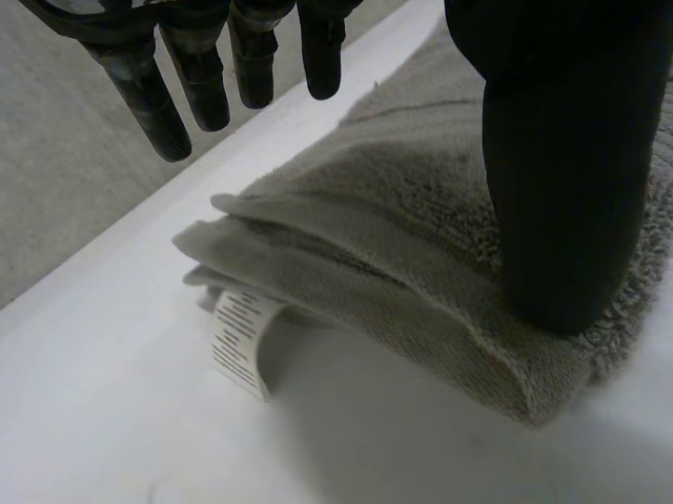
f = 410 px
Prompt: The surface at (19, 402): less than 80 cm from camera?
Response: Yes

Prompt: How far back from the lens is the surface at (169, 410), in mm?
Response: Approximately 320 mm

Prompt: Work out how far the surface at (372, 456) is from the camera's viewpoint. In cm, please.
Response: Approximately 25.8 cm

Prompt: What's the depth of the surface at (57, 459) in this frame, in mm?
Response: Approximately 315 mm

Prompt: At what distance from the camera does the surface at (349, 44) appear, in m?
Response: Approximately 0.762 m

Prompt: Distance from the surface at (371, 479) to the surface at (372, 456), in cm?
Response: Approximately 1.3 cm

